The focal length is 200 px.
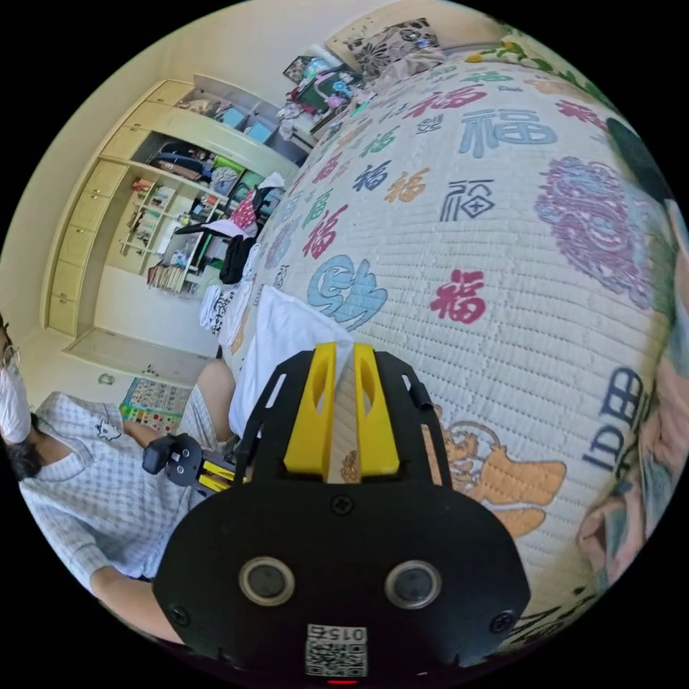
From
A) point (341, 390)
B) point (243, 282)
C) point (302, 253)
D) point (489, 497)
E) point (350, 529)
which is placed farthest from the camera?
point (243, 282)

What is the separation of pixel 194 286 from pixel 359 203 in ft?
7.562

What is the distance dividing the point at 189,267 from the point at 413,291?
2376 millimetres

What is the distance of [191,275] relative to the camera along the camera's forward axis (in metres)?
1.687

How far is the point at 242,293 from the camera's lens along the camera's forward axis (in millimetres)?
570

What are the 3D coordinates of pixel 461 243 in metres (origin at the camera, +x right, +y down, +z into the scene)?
(0.095, -0.088, 0.137)

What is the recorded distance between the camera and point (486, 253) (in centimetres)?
12.1

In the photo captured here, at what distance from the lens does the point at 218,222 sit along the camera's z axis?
95.5 cm

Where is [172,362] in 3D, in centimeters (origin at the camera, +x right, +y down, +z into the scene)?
(-204.7, 14.8, 186.2)

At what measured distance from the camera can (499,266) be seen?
0.113 m

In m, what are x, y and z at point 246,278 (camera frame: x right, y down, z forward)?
(-0.362, -0.261, 0.656)

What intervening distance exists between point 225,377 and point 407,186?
2.101ft

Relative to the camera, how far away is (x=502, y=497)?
3.18 inches

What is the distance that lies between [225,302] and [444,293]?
736 millimetres

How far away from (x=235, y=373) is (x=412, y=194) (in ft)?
1.822

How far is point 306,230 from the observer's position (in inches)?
14.55

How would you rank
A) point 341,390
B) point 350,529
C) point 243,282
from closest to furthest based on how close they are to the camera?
1. point 350,529
2. point 341,390
3. point 243,282

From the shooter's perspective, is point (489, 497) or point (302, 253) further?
point (302, 253)

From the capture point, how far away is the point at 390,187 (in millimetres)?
214

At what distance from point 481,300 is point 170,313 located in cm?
287.1

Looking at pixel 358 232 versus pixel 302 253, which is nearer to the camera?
pixel 358 232

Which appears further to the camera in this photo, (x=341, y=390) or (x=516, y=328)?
(x=341, y=390)

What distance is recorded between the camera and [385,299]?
184 mm
